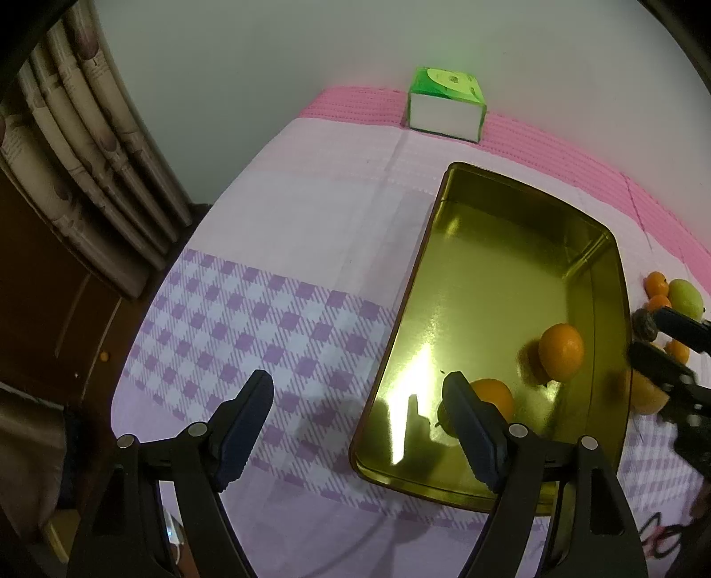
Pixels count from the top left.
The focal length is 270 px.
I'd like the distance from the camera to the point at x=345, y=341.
18.3 cm.

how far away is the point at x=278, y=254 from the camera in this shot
21.6 cm.

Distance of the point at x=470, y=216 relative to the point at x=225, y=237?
22.5 cm.

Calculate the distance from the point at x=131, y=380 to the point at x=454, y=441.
26.0 cm.

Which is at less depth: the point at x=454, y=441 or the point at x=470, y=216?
The point at x=454, y=441.

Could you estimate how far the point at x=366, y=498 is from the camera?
13.8 cm.

